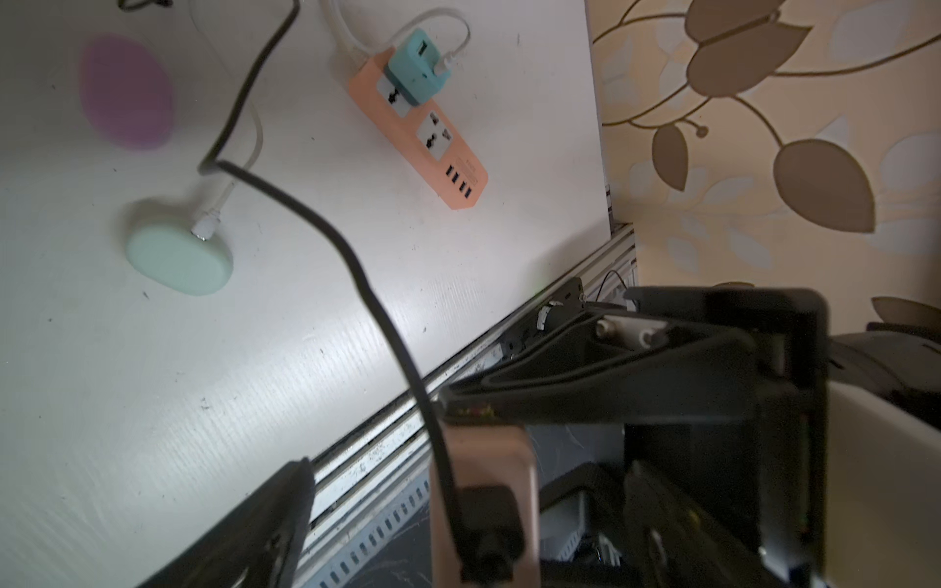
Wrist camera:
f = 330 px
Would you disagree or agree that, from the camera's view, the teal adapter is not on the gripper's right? agree
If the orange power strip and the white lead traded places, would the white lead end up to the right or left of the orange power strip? right
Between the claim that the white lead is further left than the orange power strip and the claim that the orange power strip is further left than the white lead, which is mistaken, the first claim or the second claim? the second claim
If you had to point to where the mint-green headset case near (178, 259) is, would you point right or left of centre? left
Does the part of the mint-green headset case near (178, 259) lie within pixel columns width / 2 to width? no
